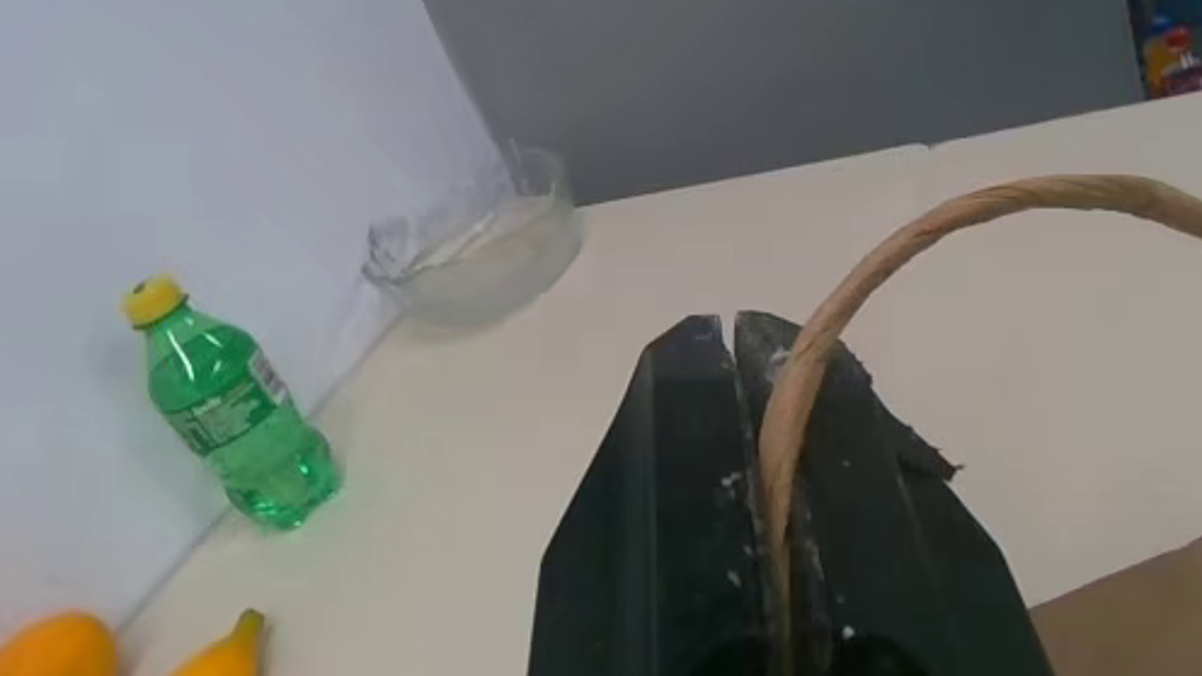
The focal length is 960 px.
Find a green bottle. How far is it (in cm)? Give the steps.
Location: (216, 388)
Edges: (136, 287), (312, 509)
Span in the image = sqrt((312 - 136)^2 + (509 - 287)^2) = 283 px
Physical span ≈ 16.3 cm
Distance = focal length * physical span / span in the image = 960 * 16.3 / 283 = 55.3 cm
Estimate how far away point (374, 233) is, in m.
0.732
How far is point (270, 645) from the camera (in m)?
0.476
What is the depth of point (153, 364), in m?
0.510
